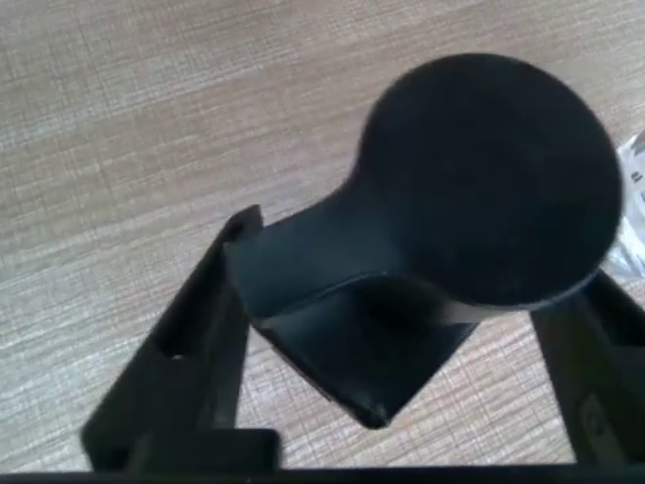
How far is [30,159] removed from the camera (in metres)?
0.183

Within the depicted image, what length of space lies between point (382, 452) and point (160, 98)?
0.172 metres

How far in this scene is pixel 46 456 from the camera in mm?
153

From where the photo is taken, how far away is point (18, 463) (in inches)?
6.02

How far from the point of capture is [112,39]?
0.662 feet

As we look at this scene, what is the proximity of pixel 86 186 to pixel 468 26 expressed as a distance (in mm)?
194

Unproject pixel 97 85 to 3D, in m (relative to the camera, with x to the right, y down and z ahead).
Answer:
(-0.098, -0.069, 0.194)

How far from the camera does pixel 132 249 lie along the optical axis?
174 mm

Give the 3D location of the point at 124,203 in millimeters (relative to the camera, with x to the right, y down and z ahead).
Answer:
(-80, -16, 179)

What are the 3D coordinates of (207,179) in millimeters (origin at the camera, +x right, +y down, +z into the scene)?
(-48, -26, 184)

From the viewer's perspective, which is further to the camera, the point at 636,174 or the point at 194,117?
the point at 194,117

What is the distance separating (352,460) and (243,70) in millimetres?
171

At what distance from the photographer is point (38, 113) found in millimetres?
189

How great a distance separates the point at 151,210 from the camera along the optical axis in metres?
0.179

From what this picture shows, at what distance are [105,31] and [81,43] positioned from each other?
0.012 meters

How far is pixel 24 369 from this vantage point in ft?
0.525

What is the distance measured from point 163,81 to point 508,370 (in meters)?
0.192

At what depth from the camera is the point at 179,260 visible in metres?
0.174

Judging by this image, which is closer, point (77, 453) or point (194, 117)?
point (77, 453)

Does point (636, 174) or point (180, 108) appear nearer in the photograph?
point (636, 174)

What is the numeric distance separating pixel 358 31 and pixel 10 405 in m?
0.212
